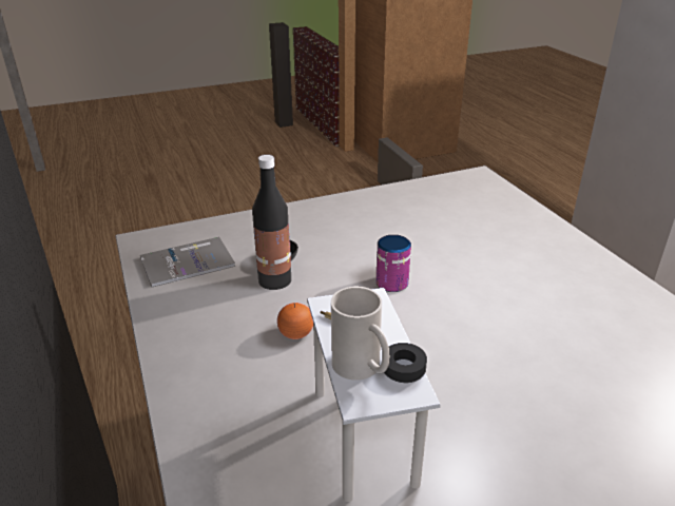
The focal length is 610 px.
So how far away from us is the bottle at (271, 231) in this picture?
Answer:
approximately 1.28 meters
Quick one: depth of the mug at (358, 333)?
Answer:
approximately 0.80 meters
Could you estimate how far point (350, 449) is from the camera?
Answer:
approximately 0.85 meters
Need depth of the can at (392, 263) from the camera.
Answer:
approximately 1.31 meters
